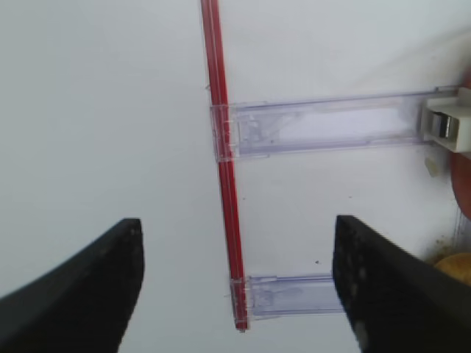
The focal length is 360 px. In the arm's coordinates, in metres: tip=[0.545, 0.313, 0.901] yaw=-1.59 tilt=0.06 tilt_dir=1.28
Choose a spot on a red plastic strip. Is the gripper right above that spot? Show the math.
Red plastic strip: pixel (221, 154)
Spot straight below the gripper: (246, 133)
Gap right in the image: about -0.017 m
Gap up in the image: about -0.015 m
Image right, in the arm's axes = (cos(yaw), sin(yaw)) = (cos(-1.59), sin(-1.59)) = (-0.019, -1.000)
Image up, in the arm's axes = (-sin(yaw), cos(yaw)) = (1.000, -0.019)
Move = gap right * image right + gap up * image up = -0.017 * (-0.019, -1.000) + (-0.015) * (1.000, -0.019) = (-0.015, 0.017) m
New position = tip + move = (0.545, 0.313) + (-0.015, 0.017) = (0.530, 0.330) m
Length of the move = sqrt((-0.015)^2 + 0.017^2) = 0.023 m
Lined up (within 0.02 m)? 0.023 >= 0.02, so no
